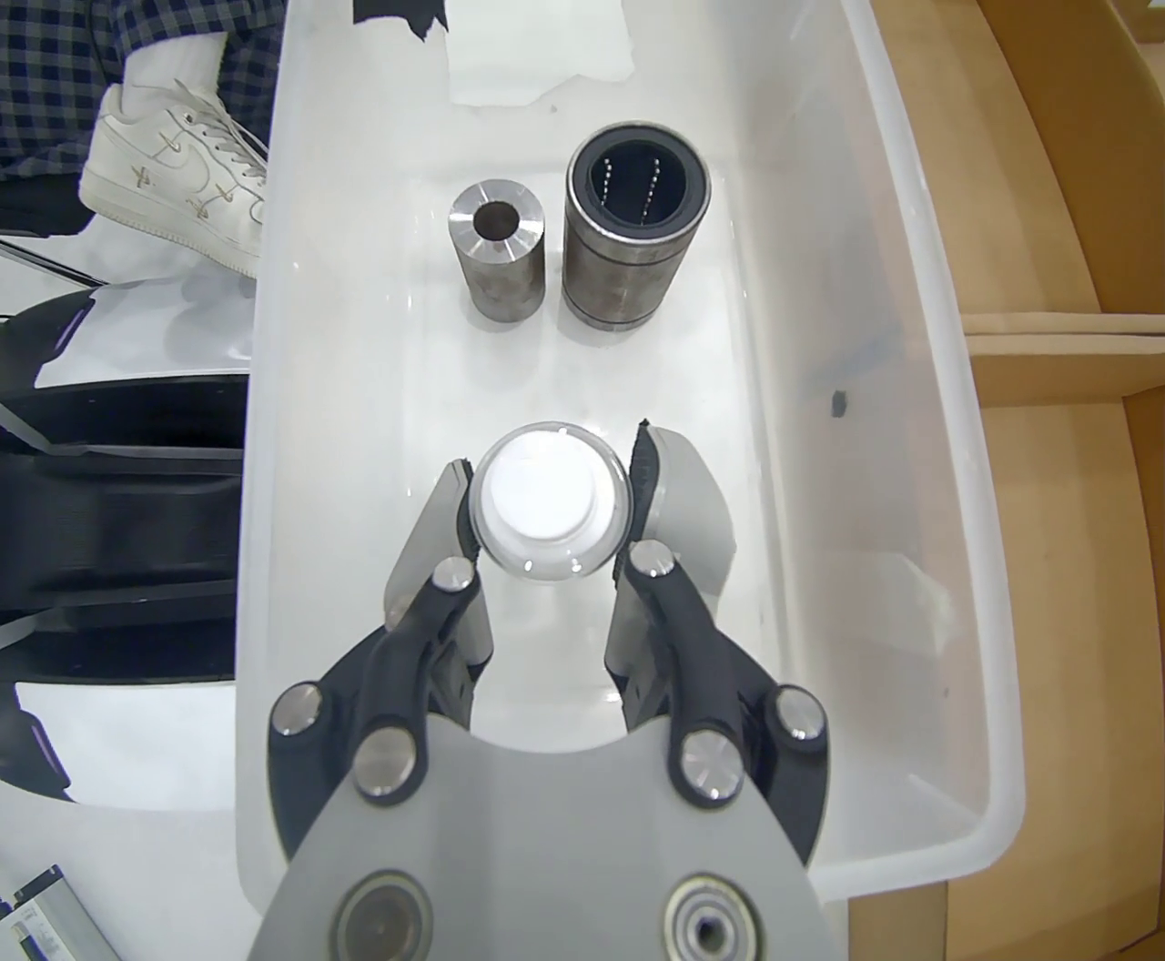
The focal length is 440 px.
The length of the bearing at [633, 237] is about 8 cm.
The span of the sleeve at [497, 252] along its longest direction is 6 cm.
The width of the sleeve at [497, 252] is 3 cm.
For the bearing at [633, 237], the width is 5 cm.
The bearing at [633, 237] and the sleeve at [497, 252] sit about 5 cm from each other.
